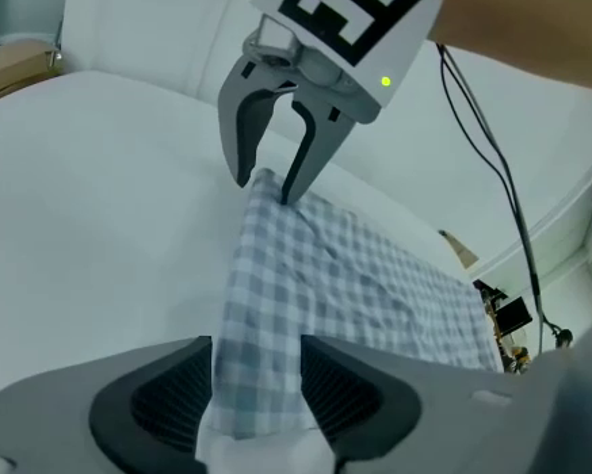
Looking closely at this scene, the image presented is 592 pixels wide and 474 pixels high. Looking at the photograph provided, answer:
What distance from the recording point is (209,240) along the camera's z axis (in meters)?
0.161

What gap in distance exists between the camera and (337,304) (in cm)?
18.1

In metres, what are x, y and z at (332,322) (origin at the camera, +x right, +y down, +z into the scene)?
(0.032, 0.072, 0.165)

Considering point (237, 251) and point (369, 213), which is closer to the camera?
point (237, 251)

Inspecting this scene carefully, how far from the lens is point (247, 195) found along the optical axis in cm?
22.3

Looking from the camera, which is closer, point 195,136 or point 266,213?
point 266,213

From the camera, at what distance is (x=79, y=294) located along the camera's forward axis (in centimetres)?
8.3

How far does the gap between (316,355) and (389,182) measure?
0.650 meters

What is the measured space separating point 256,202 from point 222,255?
58 millimetres

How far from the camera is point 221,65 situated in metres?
0.339

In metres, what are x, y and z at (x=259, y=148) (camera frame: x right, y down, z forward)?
(-0.057, -0.146, 0.315)

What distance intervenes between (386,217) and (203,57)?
503 millimetres

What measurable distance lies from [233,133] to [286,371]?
0.617 ft

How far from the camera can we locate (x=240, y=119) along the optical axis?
0.482 ft

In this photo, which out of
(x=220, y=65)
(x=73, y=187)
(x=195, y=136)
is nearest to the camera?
(x=73, y=187)

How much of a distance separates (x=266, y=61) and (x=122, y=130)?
0.708 ft

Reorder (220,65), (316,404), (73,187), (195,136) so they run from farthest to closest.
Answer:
1. (220,65)
2. (195,136)
3. (73,187)
4. (316,404)

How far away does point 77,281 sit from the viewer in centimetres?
8.6

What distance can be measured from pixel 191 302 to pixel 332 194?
27.6 centimetres

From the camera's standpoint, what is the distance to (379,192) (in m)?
0.475

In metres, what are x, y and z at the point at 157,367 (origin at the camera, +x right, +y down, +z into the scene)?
(-0.044, 0.044, 0.052)

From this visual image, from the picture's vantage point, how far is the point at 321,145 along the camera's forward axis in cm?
14.9

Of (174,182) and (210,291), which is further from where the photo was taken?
(174,182)
